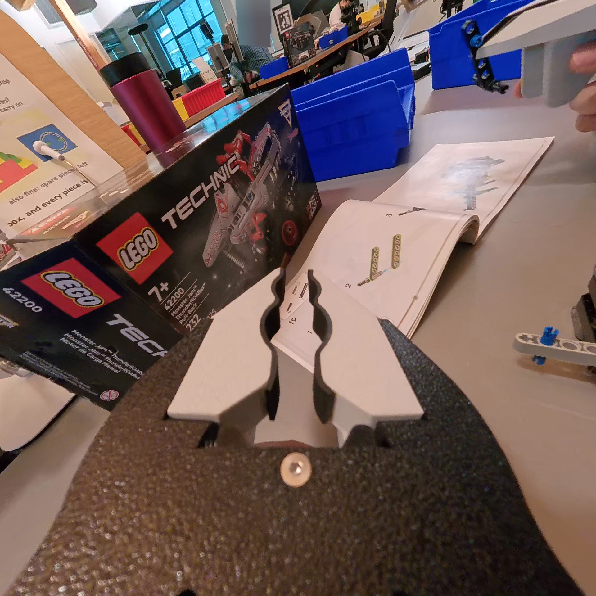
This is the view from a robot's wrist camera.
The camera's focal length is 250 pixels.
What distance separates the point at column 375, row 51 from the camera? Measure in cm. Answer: 328.1
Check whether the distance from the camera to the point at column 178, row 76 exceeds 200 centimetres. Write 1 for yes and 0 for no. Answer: 1
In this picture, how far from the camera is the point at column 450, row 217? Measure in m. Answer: 0.194
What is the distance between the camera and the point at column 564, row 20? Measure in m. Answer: 0.149
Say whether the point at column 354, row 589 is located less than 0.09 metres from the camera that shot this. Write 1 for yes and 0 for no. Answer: 1
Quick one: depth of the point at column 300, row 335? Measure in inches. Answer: 8.4
